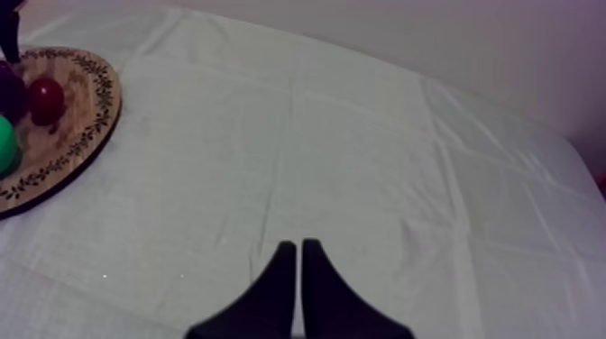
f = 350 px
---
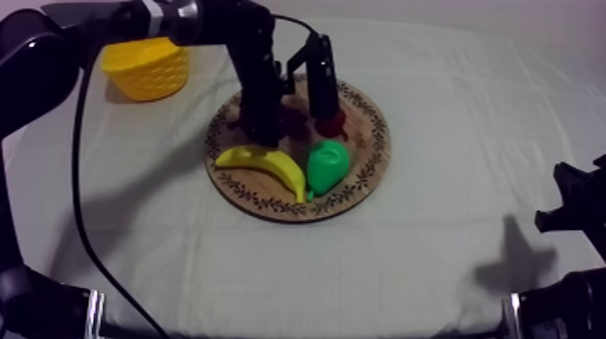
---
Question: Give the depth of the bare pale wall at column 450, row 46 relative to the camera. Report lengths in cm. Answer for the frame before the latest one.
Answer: 57.2 cm

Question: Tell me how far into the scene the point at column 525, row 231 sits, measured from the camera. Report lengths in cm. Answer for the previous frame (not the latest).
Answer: 39.3 cm

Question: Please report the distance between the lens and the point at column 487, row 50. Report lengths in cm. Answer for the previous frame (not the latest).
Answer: 56.5 cm

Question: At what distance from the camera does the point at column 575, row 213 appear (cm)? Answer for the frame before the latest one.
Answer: 46.2 cm

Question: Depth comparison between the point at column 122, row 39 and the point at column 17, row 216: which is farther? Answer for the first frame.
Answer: the point at column 122, row 39

